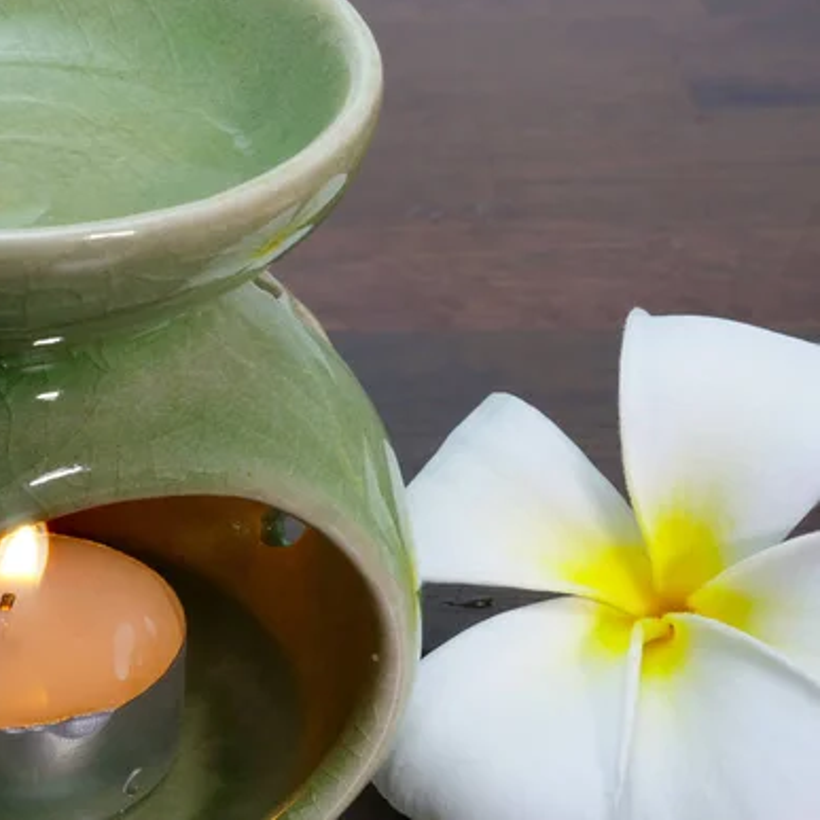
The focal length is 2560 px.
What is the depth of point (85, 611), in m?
0.296
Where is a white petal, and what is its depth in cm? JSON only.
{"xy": [524, 511], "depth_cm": 29.6}
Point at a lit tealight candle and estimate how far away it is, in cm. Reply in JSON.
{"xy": [26, 636], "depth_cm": 29.2}
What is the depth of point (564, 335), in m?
0.378
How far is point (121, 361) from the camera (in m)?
0.243
